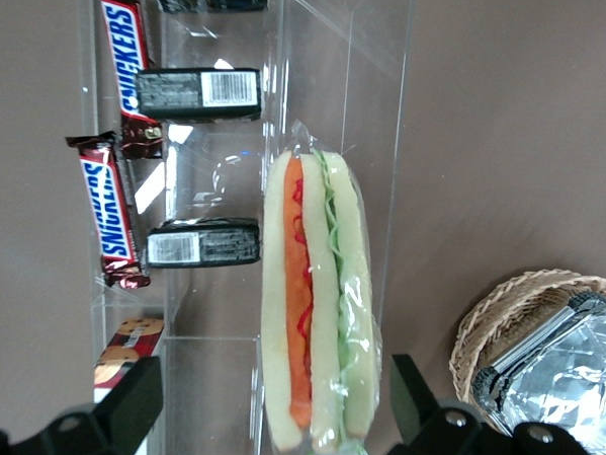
Operator: camera to the spot at column 321, row 192 distance pls
(in millimeters)
Robot: 210 mm
Operator: Need the closer of the spot at column 428, row 244 and the spot at column 329, row 231 to the camera.
Robot: the spot at column 329, row 231
Operator: Depth reading at the spot at column 502, row 290, in millimeters?
Robot: 411 mm
Operator: Report the point-to-point distance between the spot at column 321, row 192 and the spot at column 428, row 244. (in millimeters)
Robot: 247 mm
Operator: So how far away from us is the spot at column 250, row 52 in this picture, in millimeters?
Robot: 362 mm
Operator: How far does the spot at column 26, row 307 lie from the point of view of this shot, in millimeters?
Robot: 391 mm
Operator: what is distance of the spot at column 494, row 234 to the camera
(in millimeters)
Robot: 425 mm
Operator: How distant is the spot at column 502, row 290 from the spot at column 329, row 231, in millimeters?
Robot: 296 mm
